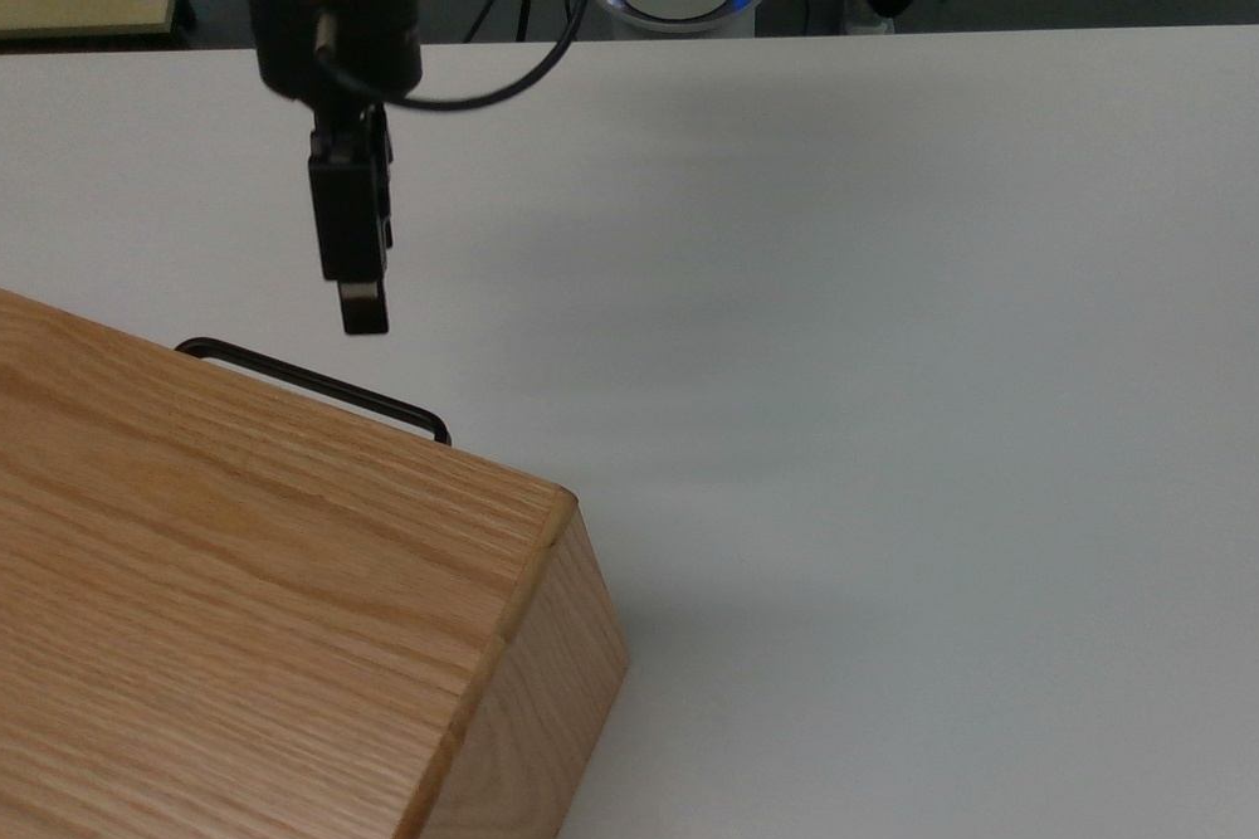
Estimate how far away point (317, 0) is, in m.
0.504
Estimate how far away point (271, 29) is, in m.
0.498
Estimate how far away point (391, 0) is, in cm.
50.7
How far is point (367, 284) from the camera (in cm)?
55.5
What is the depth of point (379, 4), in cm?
50.1
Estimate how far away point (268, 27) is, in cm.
49.7
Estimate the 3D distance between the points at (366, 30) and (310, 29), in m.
0.024
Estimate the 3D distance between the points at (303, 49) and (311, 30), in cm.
1.0
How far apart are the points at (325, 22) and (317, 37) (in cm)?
1.3
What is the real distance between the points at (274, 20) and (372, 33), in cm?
4.1
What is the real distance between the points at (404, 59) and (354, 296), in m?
0.117
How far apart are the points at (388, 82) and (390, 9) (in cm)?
3.2
